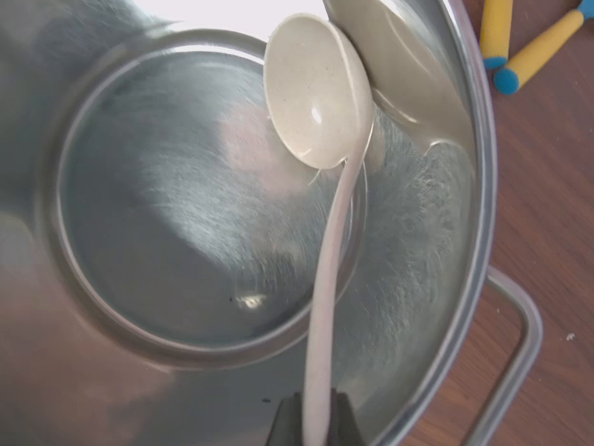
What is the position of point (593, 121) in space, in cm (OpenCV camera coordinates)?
(30.3, -9.6, 32.5)

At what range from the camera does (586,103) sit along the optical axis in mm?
324

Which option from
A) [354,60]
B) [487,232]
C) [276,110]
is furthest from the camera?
[276,110]

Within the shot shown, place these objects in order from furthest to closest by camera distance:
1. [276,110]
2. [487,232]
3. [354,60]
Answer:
1. [276,110]
2. [354,60]
3. [487,232]

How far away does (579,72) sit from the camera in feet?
1.057

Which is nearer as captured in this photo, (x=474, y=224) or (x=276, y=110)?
(x=474, y=224)

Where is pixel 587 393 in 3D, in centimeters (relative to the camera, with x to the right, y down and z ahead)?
(30.7, 16.8, 33.0)

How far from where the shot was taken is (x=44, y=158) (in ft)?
0.679

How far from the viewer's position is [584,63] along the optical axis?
32.2 centimetres

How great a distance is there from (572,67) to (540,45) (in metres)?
0.059

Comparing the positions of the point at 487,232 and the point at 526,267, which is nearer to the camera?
the point at 487,232

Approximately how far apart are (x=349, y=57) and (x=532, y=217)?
0.917ft

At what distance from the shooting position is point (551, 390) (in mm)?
325

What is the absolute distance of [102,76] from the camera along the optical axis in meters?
0.205

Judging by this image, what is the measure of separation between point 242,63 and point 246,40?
0.042 ft

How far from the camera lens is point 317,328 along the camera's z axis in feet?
0.285

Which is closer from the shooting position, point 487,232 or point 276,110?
point 487,232

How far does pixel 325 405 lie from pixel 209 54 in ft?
0.669

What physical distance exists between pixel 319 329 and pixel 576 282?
1.217ft

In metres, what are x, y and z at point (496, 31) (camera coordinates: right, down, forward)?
(0.175, -0.156, 0.283)

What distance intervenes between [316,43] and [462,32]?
7.6cm

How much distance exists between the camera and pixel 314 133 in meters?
0.185

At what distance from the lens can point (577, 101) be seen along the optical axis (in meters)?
0.322
